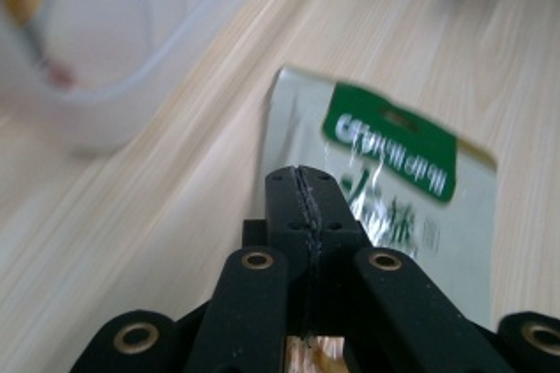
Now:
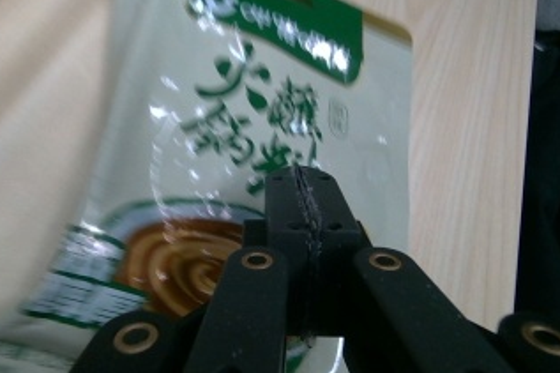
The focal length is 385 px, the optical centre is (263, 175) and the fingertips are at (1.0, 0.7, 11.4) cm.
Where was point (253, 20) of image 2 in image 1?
[372, 146]
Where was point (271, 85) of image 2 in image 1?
[380, 205]
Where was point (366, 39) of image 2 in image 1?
[459, 164]
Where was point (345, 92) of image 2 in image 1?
[438, 213]
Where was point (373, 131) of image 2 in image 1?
[460, 249]
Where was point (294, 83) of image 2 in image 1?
[397, 204]
